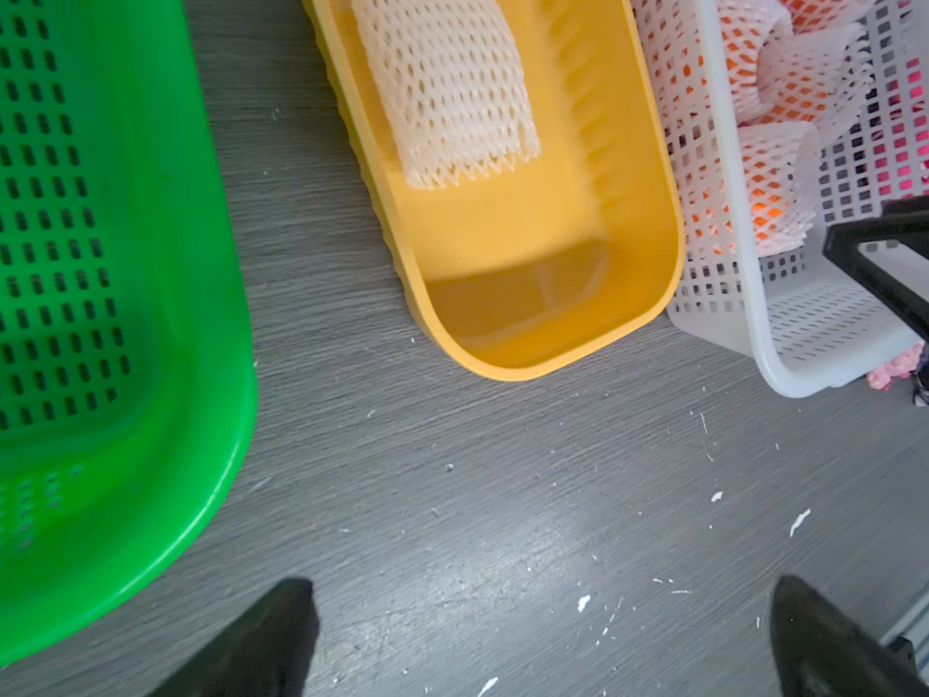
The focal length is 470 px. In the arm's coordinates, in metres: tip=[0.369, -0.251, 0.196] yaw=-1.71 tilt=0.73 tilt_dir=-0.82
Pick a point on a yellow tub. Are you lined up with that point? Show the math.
Yellow tub: at (539, 255)
Where the gripper would land, going straight down: (366, 468)
Gap right in the image ≈ 0.100 m
Gap up in the image ≈ 0.115 m
Image right, in the arm's axes = (cos(yaw), sin(yaw)) = (cos(-1.71), sin(-1.71)) = (-0.139, -0.990)
Image up, in the arm's axes = (-sin(yaw), cos(yaw)) = (0.990, -0.139)
Move = gap right × image right + gap up × image up = 0.100 × (-0.139, -0.990) + 0.115 × (0.990, -0.139) = (0.100, -0.115) m
Target = tip + move = (0.369, -0.251) + (0.100, -0.115) = (0.469, -0.366) m
Distance to move = √(0.100² + (-0.115)²) = 0.152 m
Lined up (within 0.02 m)? 0.152 ≥ 0.02, so no
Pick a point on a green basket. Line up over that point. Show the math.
Green basket: at (51, 372)
Where the gripper would land, going straight down: (366, 468)
Gap right in the image ≈ -0.123 m
Gap up in the image ≈ 0.047 m
Image right, in the arm's axes = (cos(yaw), sin(yaw)) = (cos(-1.71), sin(-1.71)) = (-0.139, -0.990)
Image up, in the arm's axes = (-sin(yaw), cos(yaw)) = (0.990, -0.139)
Move = gap right × image right + gap up × image up = -0.123 × (-0.139, -0.990) + 0.047 × (0.990, -0.139) = (0.064, 0.115) m
Target = tip + move = (0.369, -0.251) + (0.064, 0.115) = (0.433, -0.136) m
Distance to move = √(0.064² + 0.115²) = 0.132 m
Already lined up (within 0.02 m)? 0.132 ≥ 0.02, so no
